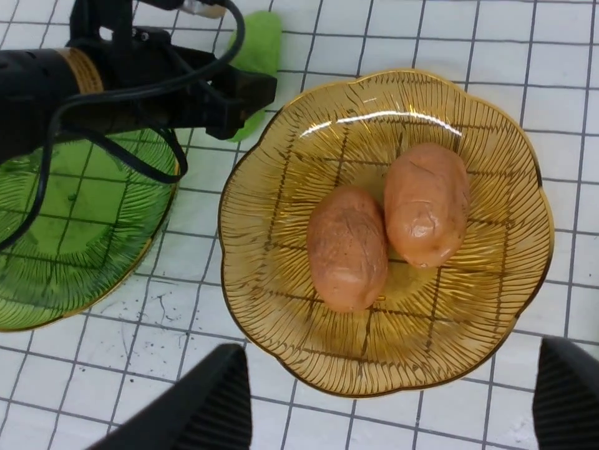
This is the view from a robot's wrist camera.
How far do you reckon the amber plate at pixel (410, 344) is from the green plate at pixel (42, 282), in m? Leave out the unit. 0.327
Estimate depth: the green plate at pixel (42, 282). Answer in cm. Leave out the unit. 49.6
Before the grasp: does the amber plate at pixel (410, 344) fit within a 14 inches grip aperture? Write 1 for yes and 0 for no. 1
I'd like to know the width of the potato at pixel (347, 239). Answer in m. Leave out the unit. 0.056
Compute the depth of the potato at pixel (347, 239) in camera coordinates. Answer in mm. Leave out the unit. 396
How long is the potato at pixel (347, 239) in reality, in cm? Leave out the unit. 9.1
